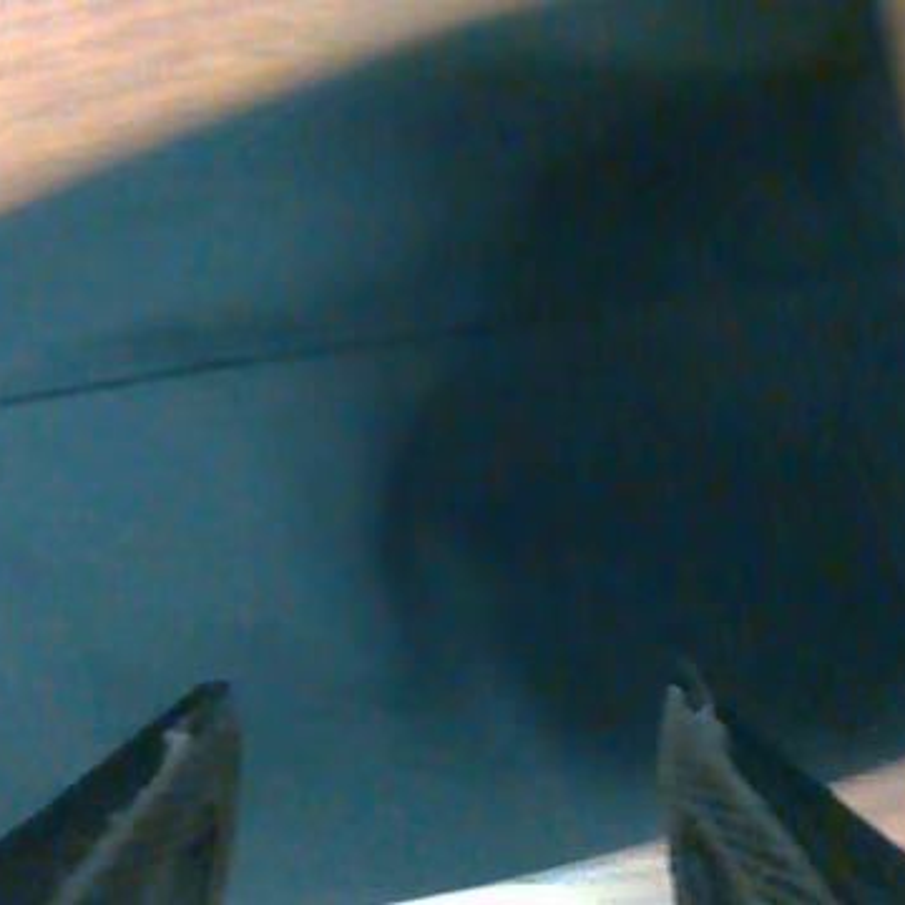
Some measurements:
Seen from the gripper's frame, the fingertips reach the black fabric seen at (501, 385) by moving 0.9 cm to the right, 2.1 cm up and 6.5 cm forward.
